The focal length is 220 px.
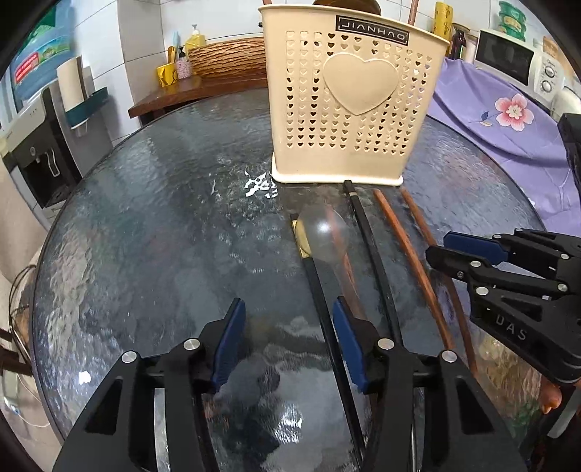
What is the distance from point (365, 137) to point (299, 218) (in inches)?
3.47

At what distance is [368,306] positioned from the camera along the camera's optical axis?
0.422 ft

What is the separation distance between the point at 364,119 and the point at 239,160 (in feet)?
0.45

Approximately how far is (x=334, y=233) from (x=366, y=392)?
0.10 meters

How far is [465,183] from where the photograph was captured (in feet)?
0.73

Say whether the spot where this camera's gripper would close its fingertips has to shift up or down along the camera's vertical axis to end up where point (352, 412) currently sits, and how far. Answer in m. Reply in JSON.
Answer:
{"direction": "down", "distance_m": 0.054}

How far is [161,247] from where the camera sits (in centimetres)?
15.5

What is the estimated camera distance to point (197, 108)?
0.37 meters

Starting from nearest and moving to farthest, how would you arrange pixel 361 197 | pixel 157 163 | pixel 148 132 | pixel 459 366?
1. pixel 459 366
2. pixel 361 197
3. pixel 157 163
4. pixel 148 132

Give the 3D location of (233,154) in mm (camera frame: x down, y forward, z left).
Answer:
(-102, 235, 65)

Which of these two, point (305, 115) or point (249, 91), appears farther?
point (249, 91)

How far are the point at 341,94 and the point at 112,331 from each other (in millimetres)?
235

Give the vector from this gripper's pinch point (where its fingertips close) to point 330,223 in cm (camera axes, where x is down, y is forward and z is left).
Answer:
(-4.8, 1.2, -2.7)

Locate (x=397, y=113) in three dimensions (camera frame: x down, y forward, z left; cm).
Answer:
(-10.4, 14.0, -8.5)

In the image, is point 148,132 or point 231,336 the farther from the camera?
point 148,132

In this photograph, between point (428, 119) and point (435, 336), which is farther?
point (428, 119)

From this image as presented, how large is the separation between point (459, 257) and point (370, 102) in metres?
0.13

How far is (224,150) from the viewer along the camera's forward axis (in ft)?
0.80

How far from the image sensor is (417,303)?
0.420ft

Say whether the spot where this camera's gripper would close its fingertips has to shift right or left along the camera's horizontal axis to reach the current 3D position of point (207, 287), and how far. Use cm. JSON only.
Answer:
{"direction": "left", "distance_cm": 5.4}

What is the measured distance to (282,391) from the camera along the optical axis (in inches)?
3.89

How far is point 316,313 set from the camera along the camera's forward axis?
12.7 centimetres

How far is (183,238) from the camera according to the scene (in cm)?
16.1

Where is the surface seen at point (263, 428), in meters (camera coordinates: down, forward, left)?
(0.095, 0.085, 0.014)

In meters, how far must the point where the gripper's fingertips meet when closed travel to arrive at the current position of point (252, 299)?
0.02

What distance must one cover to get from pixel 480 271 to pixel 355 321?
0.08 meters

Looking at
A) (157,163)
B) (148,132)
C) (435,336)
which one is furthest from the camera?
(148,132)
